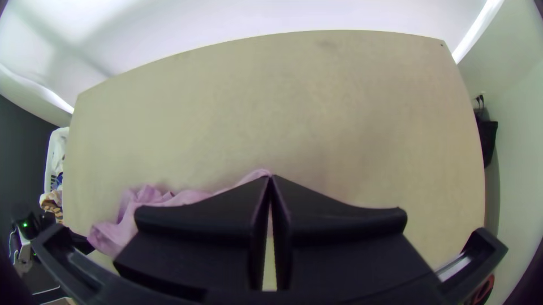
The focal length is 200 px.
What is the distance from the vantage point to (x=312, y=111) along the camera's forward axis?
11.44 inches

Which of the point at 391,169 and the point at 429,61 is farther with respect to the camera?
the point at 429,61

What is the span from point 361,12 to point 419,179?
38.9 centimetres

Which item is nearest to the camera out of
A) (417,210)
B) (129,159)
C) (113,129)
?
(417,210)

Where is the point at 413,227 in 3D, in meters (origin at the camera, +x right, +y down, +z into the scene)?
(0.215, 0.150, 0.207)

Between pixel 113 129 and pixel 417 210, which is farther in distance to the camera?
pixel 113 129

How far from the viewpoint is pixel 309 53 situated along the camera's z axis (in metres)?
0.323

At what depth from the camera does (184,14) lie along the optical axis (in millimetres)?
369

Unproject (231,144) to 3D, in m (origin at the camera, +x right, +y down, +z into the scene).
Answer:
(-0.063, 0.024, 0.297)

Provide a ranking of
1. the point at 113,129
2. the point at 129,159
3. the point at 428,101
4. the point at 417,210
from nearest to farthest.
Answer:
1. the point at 417,210
2. the point at 428,101
3. the point at 129,159
4. the point at 113,129

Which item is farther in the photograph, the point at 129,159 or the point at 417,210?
the point at 129,159

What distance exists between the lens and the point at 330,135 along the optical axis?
275 mm

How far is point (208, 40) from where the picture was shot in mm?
464

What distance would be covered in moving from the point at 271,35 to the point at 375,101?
9.02 inches

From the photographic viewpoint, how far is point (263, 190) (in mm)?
73

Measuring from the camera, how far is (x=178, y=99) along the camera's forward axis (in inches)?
13.55

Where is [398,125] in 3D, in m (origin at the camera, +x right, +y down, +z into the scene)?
(0.199, -0.007, 0.260)

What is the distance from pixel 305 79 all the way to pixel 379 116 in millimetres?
134

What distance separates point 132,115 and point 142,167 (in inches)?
5.18

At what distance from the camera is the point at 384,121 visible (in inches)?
10.46

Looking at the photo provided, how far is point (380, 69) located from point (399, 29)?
25.5cm

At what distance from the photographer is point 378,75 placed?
28.9 centimetres

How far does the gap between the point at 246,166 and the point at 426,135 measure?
0.297m
